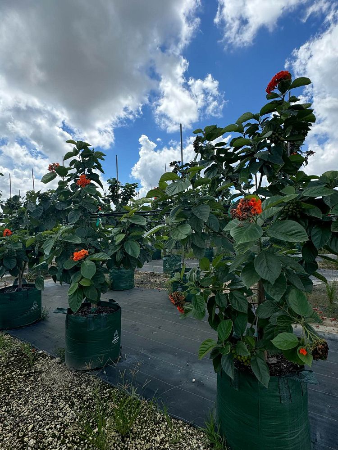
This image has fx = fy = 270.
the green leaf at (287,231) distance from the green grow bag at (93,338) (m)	1.70
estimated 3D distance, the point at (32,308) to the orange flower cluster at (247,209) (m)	2.84
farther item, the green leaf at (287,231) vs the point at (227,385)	point at (227,385)
